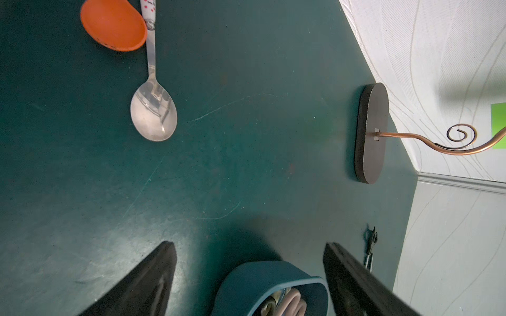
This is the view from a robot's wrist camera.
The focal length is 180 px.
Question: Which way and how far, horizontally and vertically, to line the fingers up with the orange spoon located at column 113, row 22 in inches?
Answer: Left by 4.1 inches; up by 4.4 inches

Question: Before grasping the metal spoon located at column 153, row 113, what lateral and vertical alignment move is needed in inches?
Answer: Left by 3.2 inches; up by 2.0 inches

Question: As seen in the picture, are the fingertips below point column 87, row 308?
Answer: No

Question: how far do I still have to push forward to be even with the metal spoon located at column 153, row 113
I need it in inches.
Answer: 3.3 inches

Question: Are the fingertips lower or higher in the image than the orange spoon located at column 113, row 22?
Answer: Lower

